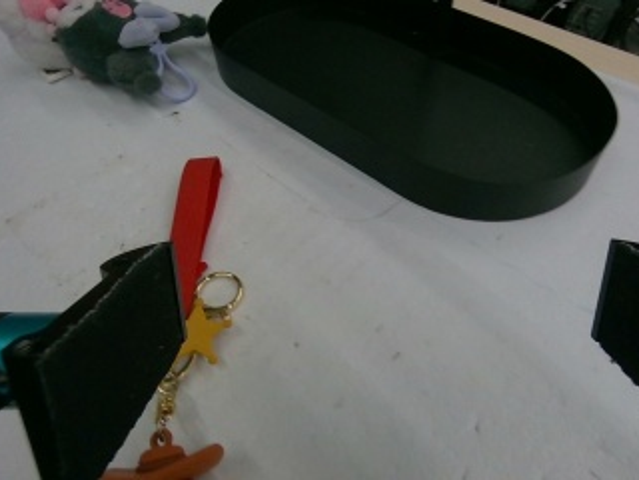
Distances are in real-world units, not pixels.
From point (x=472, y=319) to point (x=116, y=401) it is 6.4 inches.
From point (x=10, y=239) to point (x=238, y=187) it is 4.9 inches.
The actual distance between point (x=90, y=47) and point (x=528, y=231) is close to 11.8 inches.
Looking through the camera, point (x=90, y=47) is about 11.6 inches away.
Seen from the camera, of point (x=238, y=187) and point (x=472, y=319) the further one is point (x=238, y=187).
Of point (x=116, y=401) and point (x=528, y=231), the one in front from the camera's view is point (x=116, y=401).
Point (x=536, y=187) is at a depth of 8.3 inches.
